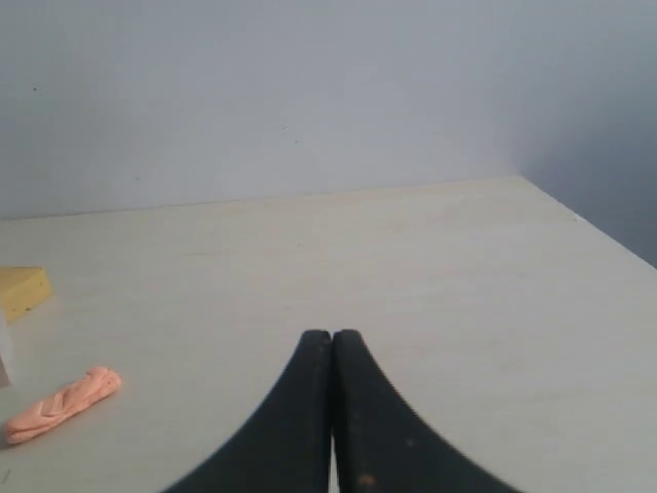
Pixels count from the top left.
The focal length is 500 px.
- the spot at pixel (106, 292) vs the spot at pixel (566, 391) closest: The spot at pixel (566, 391)
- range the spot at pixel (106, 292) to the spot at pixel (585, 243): 0.506 m
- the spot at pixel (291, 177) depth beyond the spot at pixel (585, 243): 0.120 m
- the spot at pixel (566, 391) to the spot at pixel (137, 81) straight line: 0.542 m
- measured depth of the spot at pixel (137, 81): 0.599 m
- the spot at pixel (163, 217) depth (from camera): 0.641 m
